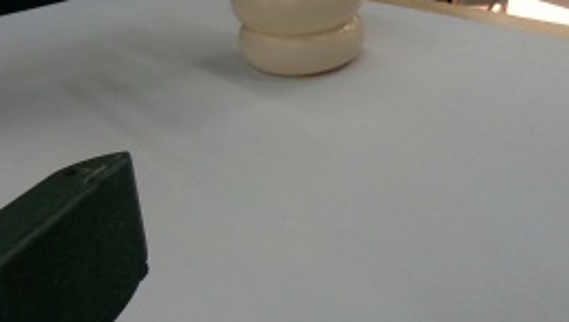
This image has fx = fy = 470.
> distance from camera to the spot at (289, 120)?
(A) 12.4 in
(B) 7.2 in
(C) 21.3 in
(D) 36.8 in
A
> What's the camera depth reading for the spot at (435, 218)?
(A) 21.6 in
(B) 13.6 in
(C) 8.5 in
C
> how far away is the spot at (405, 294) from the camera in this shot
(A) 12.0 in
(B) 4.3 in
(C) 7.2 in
C
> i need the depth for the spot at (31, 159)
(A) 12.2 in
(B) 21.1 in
A
